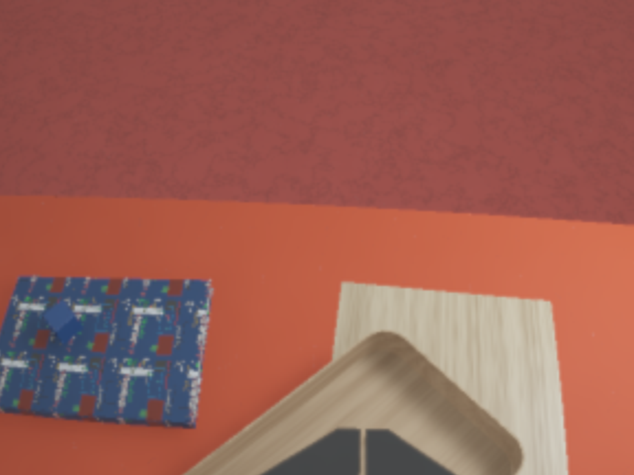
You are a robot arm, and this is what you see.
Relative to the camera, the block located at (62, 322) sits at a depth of 489 mm.
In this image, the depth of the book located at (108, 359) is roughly 493 mm.
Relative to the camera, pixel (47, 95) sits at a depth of 2368 mm.
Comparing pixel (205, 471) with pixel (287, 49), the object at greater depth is pixel (287, 49).
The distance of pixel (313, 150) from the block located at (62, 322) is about 1657 mm.
